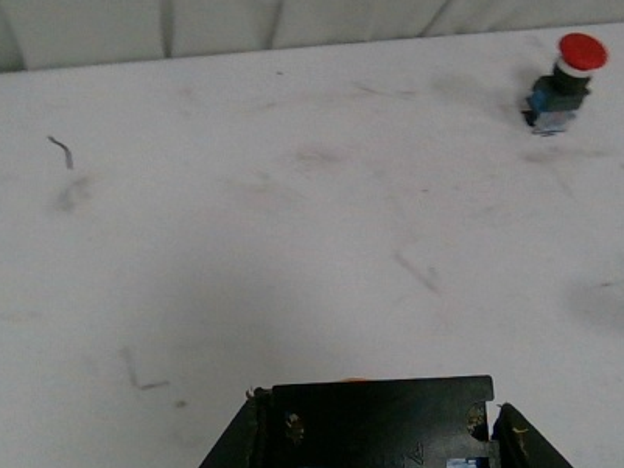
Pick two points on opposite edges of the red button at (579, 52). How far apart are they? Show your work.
True size ≈ 3.6 cm
Edge pixels: (560, 52), (607, 52)
Size in the image = 607 - 560 = 47 px
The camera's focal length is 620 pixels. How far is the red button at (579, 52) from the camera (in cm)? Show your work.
Distance = focal length · true size / size in the image = 620 · 3.6 / 47 = 47.5 cm
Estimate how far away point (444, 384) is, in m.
0.090
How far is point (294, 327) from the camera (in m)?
0.389
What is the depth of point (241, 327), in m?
0.385
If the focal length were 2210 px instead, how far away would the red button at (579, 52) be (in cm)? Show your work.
Distance = focal length · true size / size in the image = 2210 · 3.6 / 47 = 169.3 cm
